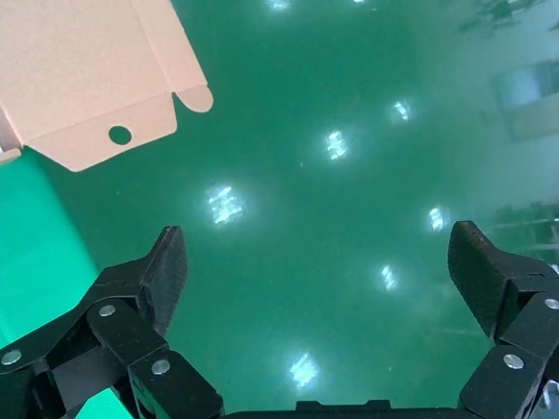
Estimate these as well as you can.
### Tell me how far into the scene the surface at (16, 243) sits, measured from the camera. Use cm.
38.2 cm

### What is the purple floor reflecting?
The floor is green; it reflects bright lights.

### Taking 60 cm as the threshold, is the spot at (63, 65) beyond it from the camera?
no

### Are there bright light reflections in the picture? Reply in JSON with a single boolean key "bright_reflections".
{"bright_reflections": true}

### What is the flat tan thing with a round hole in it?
A piece of cardboard, like an open box.

